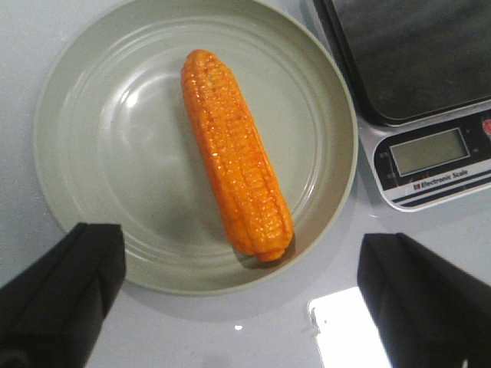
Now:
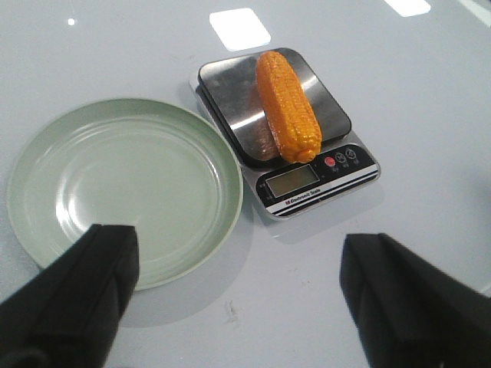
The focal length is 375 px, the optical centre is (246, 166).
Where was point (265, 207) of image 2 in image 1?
[383, 190]
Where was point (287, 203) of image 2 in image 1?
[415, 188]
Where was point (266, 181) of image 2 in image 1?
[391, 148]
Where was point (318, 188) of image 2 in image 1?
[466, 170]
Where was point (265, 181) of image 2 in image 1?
[390, 148]
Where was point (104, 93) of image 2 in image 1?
out of view
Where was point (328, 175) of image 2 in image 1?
[484, 150]
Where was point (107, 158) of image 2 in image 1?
[169, 80]
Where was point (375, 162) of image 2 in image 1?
out of view
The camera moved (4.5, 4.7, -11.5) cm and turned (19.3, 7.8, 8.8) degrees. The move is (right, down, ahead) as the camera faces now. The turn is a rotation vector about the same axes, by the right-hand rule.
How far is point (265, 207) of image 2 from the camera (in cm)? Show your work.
Same point in image 1: (383, 190)
Lens distortion: small
With the camera's turn undone = (383, 190) rotated by (-19.3, -7.8, -8.8) degrees = (347, 302)
Disparity in y = 302 - 207 = 95 px
Pixels from centre = 302 - 166 = 136 px
Depth = (focal length * move down - pixels from centre * move ahead) / disparity = (375 * 4.7 - 136 * (-11.5)) / 95 = (1762.5 - (-1564)) / 95 = 3326.5 / 95 = 35.0 cm
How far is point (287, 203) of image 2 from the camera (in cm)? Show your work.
Same point in image 1: (415, 188)
Lens distortion: small
With the camera's turn undone = (415, 188) rotated by (-19.3, -7.8, -8.8) degrees = (377, 294)
Disparity in y = 294 - 203 = 91 px
Pixels from centre = 294 - 166 = 128 px
Depth = (focal length * move down - pixels from centre * move ahead) / disparity = (375 * 4.7 - 128 * (-11.5)) / 91 = (1762.5 - (-1472)) / 91 = 3234.5 / 91 = 35.5 cm
